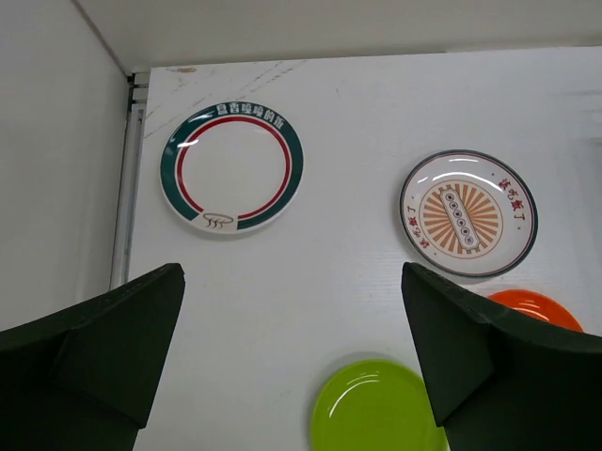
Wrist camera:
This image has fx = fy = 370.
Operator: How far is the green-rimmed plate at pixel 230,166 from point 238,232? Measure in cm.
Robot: 10.3 centimeters
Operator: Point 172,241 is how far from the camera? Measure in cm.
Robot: 49.1 centimeters
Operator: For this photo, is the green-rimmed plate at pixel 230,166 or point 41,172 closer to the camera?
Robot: Point 41,172
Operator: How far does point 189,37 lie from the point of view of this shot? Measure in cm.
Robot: 53.5 centimeters
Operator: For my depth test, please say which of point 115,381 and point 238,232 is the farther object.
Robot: Point 238,232
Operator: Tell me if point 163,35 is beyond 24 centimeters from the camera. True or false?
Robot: True
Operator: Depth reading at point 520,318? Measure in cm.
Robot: 8.6 centimeters
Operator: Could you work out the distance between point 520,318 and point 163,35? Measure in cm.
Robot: 59.5 centimeters
